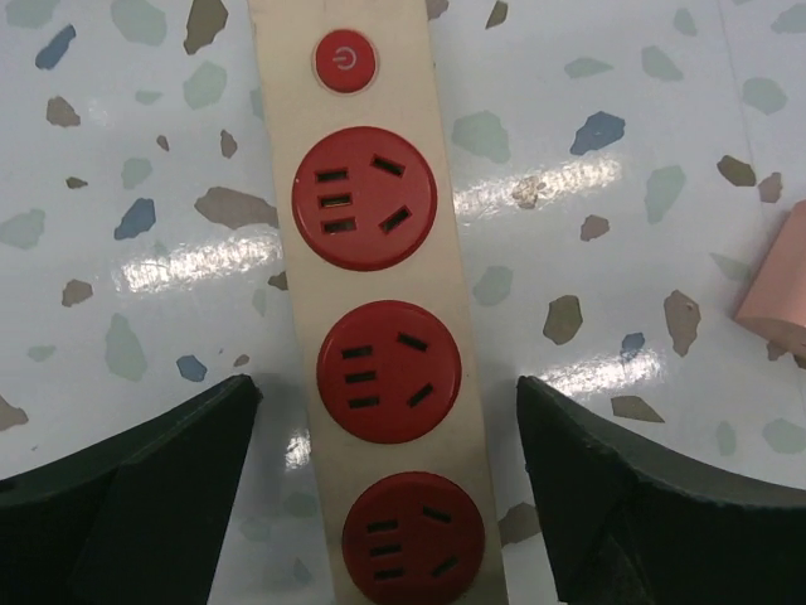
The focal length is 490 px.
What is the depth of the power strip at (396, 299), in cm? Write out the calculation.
Real size ≈ 4.5 cm
Endpoints: (293, 314), (467, 289)
Size in pixels = √((467 - 293)² + (314 - 289)²) = 176 px
Distance = focal length × real size / size in pixels = 490 × 4.5 / 176 = 12.5 cm
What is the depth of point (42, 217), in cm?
15.1
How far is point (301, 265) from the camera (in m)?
0.126
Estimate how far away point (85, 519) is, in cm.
7.0
